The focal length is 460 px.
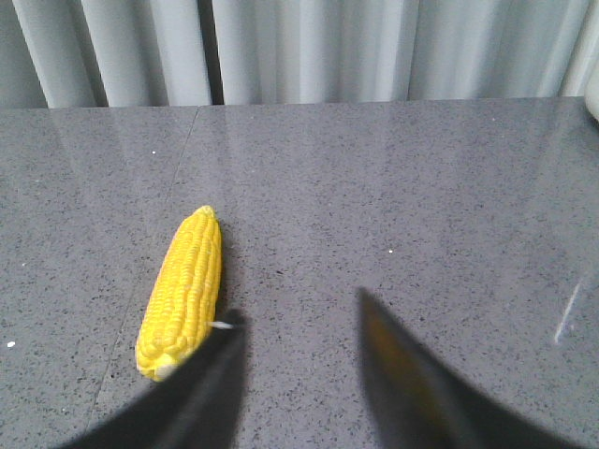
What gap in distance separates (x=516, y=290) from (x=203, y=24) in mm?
525

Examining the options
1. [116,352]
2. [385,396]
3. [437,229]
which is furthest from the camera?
[437,229]

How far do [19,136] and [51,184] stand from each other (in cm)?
14.7

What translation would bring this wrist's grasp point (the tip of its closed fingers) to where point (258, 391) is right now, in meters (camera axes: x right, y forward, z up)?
(-0.029, 0.200, -0.090)

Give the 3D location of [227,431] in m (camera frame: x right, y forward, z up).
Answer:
(-0.012, 0.083, -0.039)

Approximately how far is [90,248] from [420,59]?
1.730 feet

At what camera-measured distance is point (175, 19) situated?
0.630 meters

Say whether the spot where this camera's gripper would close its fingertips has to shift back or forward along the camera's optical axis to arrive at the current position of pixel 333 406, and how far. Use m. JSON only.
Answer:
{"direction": "forward", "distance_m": 0.192}

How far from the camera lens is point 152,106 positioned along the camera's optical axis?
2.382 ft

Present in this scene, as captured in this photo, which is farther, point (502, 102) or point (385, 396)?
point (502, 102)

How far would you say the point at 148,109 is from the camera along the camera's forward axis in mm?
679

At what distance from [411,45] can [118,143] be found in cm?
42.9

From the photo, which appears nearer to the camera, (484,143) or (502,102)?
(484,143)

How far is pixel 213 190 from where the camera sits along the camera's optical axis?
51.3 centimetres

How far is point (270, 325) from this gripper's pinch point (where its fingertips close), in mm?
252

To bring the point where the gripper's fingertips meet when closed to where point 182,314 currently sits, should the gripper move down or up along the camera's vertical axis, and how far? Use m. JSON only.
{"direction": "down", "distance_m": 0.036}

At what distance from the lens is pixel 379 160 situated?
56.1cm

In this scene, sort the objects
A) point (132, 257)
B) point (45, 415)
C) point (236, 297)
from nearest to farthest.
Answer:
point (45, 415)
point (236, 297)
point (132, 257)

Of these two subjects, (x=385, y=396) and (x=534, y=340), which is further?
(x=534, y=340)

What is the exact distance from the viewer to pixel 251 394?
103mm

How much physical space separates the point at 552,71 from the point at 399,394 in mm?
772

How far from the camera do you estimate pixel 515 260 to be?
0.419m

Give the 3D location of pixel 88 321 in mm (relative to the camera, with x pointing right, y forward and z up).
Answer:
(-164, 367, -85)

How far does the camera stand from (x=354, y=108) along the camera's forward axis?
0.682 m

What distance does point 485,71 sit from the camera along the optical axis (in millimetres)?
696

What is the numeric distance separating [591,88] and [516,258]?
1.148 ft

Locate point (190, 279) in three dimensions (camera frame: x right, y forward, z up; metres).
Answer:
(-0.077, 0.334, -0.048)
